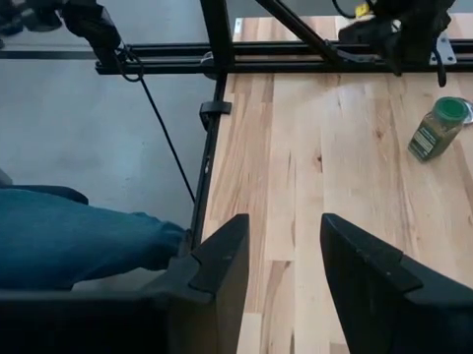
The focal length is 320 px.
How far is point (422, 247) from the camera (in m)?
0.455
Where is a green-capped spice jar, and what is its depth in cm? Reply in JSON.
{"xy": [439, 128], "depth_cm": 45.2}
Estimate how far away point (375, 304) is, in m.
0.072
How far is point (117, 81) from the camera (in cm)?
172.7
